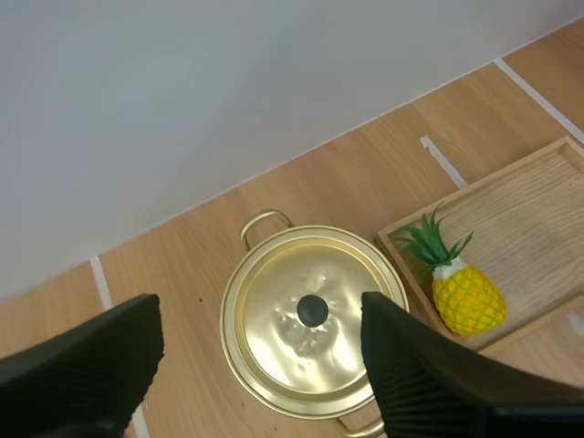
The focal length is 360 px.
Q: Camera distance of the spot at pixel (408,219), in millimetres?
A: Around 399 mm.
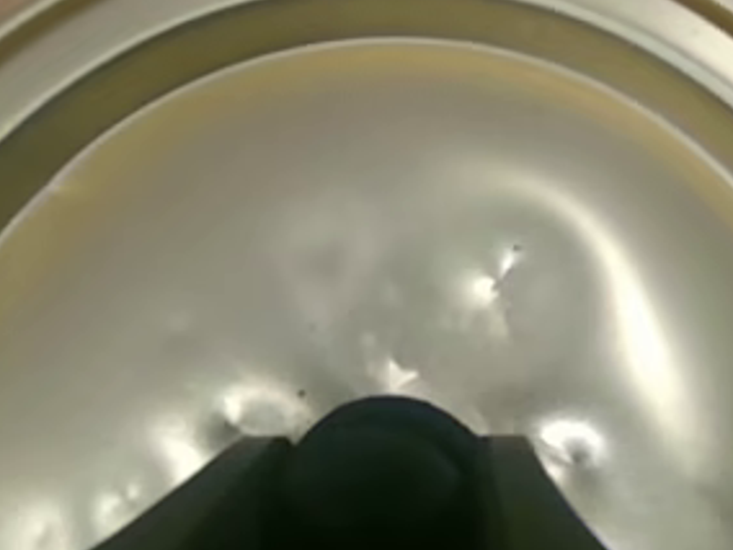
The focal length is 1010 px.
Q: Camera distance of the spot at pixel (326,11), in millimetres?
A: Around 154 mm.
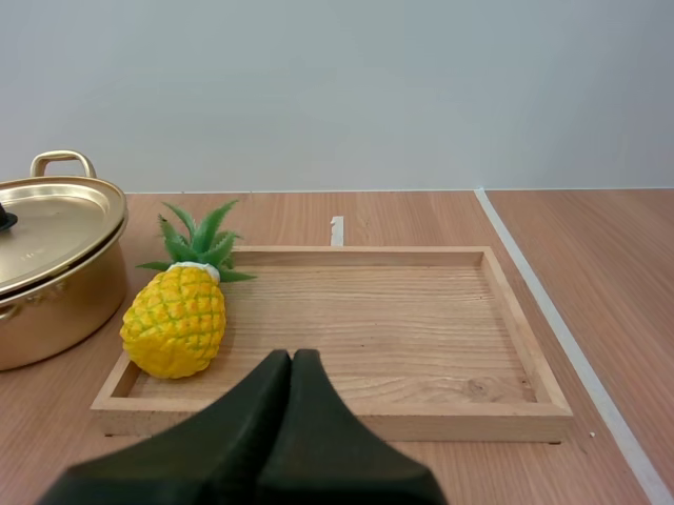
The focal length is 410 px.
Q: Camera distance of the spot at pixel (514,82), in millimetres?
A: Around 404 mm.
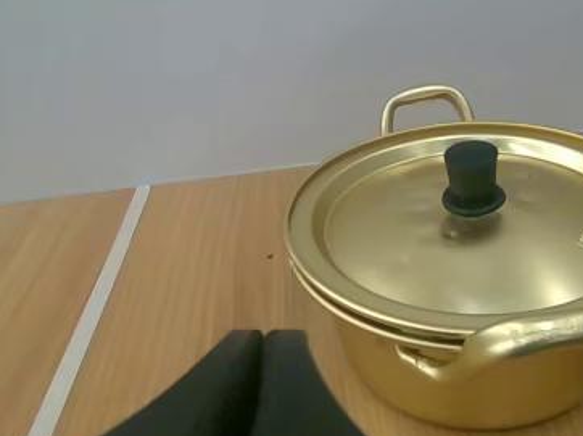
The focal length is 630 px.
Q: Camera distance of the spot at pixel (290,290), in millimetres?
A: Around 367 mm.
